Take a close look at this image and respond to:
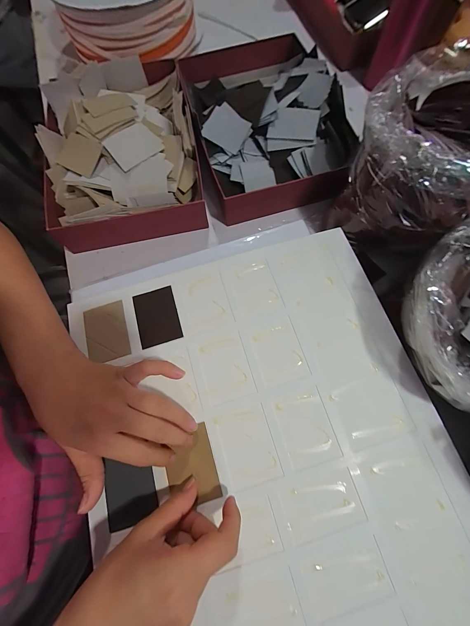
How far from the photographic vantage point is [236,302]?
320mm

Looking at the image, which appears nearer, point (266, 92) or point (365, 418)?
point (365, 418)

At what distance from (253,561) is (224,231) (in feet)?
1.267

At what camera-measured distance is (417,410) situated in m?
0.275

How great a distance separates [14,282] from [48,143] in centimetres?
24.1

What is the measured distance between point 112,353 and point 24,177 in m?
1.033

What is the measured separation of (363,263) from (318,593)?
0.368 m

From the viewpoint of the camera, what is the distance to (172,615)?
17.5cm

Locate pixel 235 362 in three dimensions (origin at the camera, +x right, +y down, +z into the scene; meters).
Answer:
(0.001, 0.053, 0.296)

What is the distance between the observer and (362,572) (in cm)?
23.4

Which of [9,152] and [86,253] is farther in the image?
[9,152]

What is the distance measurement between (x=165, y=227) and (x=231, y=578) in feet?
1.299

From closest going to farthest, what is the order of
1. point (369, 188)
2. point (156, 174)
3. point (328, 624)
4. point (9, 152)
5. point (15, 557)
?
point (15, 557), point (328, 624), point (369, 188), point (156, 174), point (9, 152)

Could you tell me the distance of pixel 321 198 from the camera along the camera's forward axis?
0.407m

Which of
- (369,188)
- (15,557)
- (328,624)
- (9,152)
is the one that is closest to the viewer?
(15,557)

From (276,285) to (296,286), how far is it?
2.3 centimetres

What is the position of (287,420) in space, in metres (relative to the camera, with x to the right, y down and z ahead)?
(0.053, 0.108, 0.274)

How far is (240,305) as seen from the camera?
319mm

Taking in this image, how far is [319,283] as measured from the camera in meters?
0.325

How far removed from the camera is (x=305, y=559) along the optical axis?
23.7cm

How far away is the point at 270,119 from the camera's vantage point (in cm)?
38.9

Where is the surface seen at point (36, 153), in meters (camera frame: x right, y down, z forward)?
(-0.858, -0.689, 1.177)
